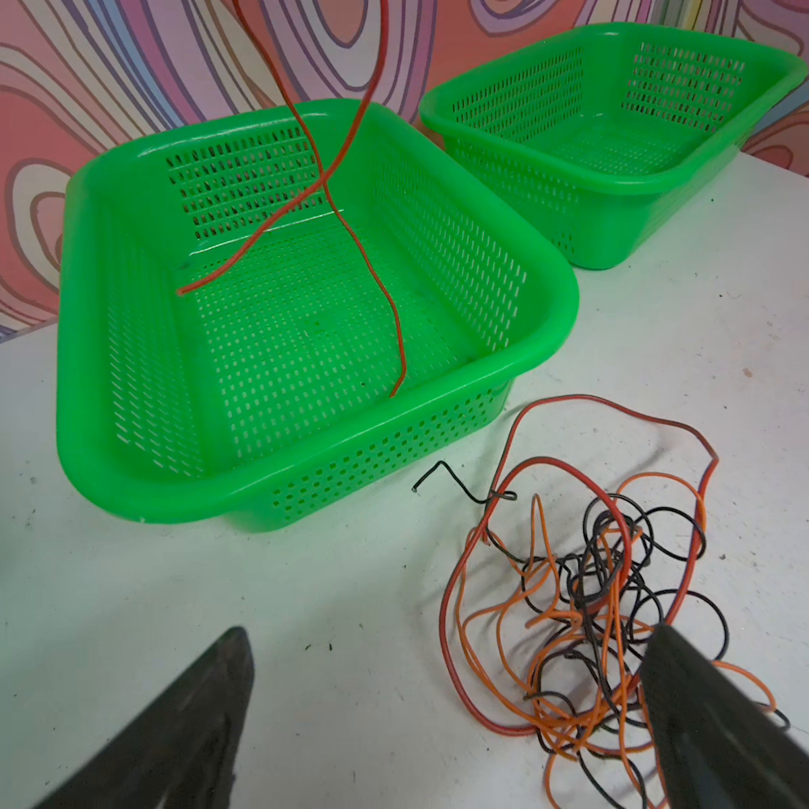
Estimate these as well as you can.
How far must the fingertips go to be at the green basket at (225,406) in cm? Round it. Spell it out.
twenty-nine centimetres
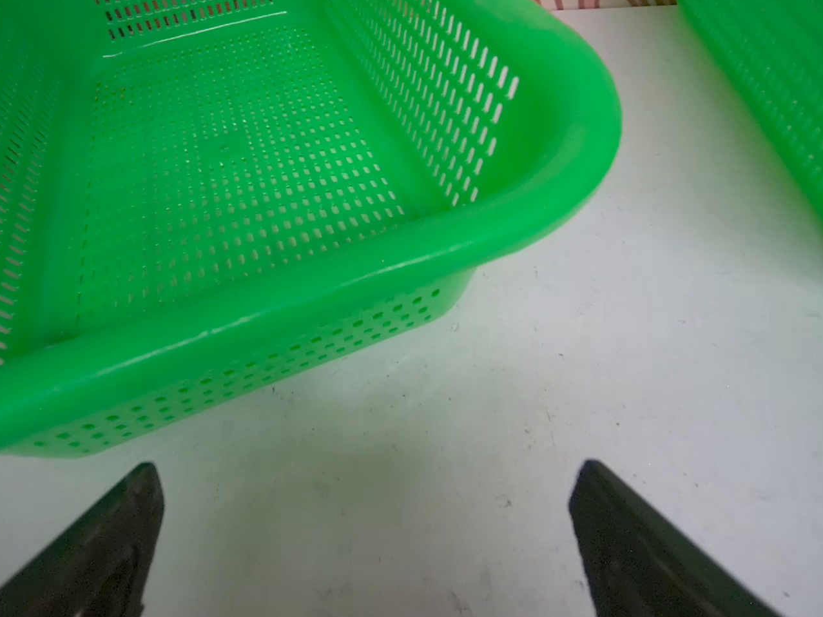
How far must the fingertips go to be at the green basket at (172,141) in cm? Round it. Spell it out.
twenty-five centimetres
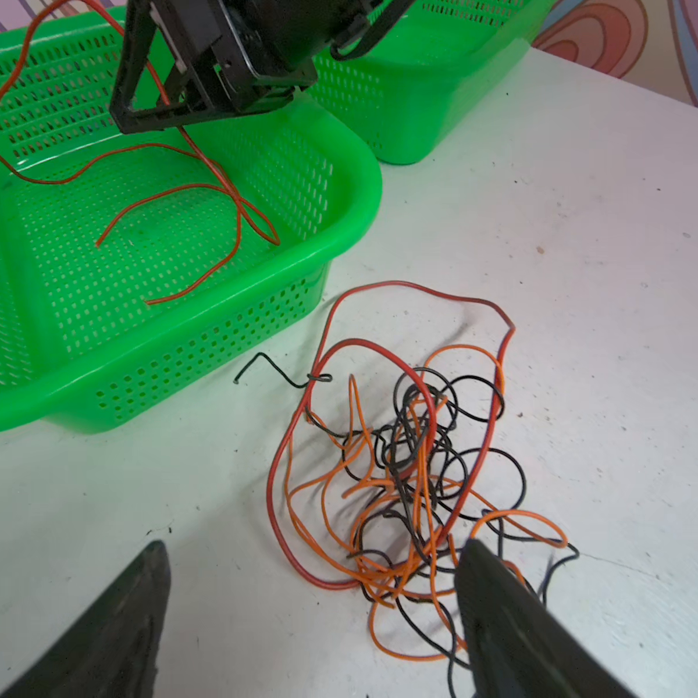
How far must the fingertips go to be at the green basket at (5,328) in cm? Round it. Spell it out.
twenty-six centimetres
